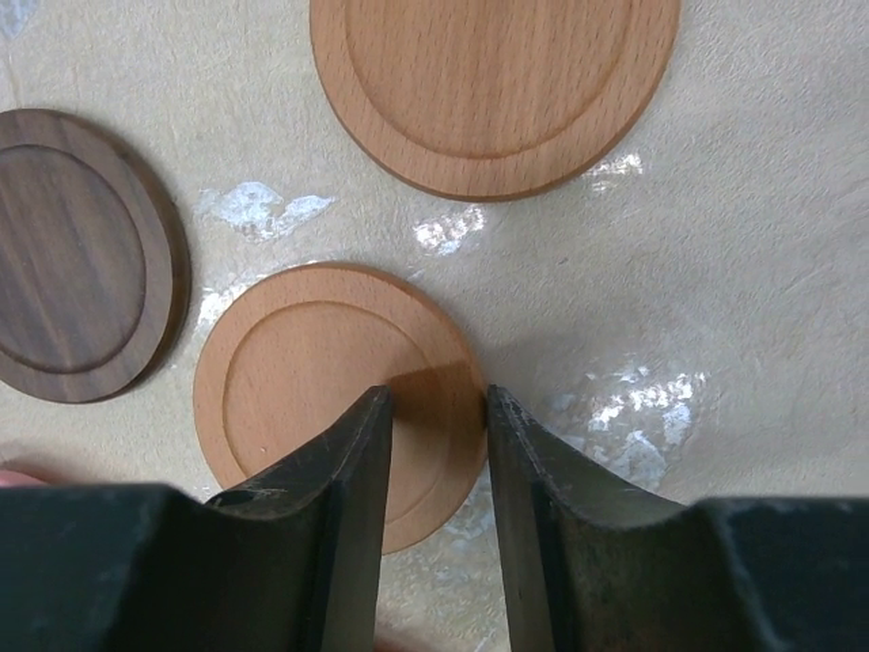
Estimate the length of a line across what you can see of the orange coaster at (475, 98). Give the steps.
Physical size: about 7.9 cm
Edges: (329, 99), (648, 99)
Size in pixels = 648 - 329 = 319 px
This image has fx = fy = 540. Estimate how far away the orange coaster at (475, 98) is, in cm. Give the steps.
Depth = focal length * physical size / size in pixels = 540 * 7.9 / 319 = 13.4 cm
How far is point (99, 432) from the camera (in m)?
0.179
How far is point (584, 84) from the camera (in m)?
0.129
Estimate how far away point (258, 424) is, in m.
0.161
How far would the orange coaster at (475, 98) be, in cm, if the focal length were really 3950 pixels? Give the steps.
Depth = focal length * physical size / size in pixels = 3950 * 7.9 / 319 = 97.8 cm
